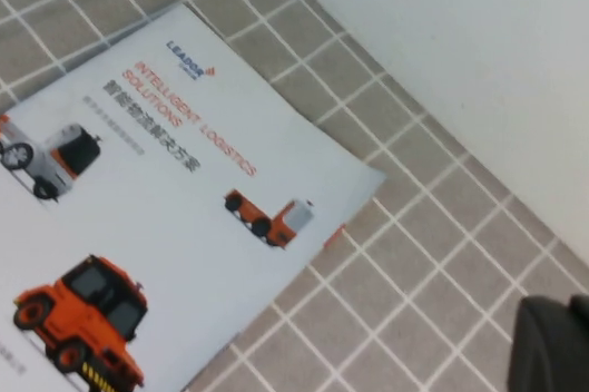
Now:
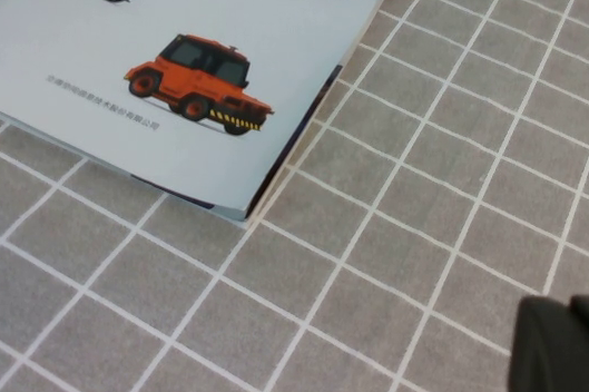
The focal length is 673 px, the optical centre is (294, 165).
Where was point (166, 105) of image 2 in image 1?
[43, 345]
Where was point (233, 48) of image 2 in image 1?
[139, 285]
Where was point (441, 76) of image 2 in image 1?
[333, 364]
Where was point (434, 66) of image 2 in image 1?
[332, 349]
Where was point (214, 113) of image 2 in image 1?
[86, 367]
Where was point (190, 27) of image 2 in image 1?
[106, 247]
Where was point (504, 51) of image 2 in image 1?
[410, 350]
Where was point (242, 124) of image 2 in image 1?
[107, 390]
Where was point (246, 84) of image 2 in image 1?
[133, 337]
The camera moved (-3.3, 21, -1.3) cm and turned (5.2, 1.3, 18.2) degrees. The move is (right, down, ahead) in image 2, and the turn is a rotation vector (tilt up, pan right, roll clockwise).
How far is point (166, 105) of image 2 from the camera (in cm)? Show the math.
Match in image 1: (43, 345)
Lens distortion: small
Without the rotation = (43, 345) rotated by (-5.2, -1.3, -18.2) degrees = (99, 489)
Parallax in y = 489 - 105 = 384 px
Pixels from centre = 489 - 165 = 324 px
Depth = (focal length * move down - pixels from centre * move ahead) / parallax = (673 * 21 - 324 * (-1.3)) / 384 = (14133 - (-421.2)) / 384 = 14554.2 / 384 = 37.9 cm
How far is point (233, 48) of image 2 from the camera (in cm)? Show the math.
Match in image 1: (139, 285)
Lens distortion: small
Without the rotation = (139, 285) rotated by (-5.2, -1.3, -18.2) degrees = (176, 396)
Parallax in y = 396 - 48 = 348 px
Pixels from centre = 396 - 165 = 231 px
Depth = (focal length * move down - pixels from centre * move ahead) / parallax = (673 * 21 - 231 * (-1.3)) / 348 = (14133 - (-300.3)) / 348 = 14433.3 / 348 = 41.5 cm
